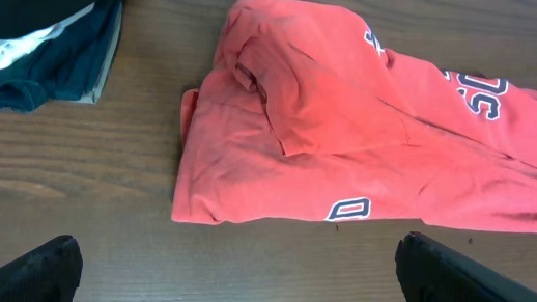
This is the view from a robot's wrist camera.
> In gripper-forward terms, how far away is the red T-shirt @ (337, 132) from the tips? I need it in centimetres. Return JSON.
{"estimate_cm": 21.9}
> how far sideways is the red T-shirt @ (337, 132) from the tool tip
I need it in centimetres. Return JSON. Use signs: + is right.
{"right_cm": 9.3}
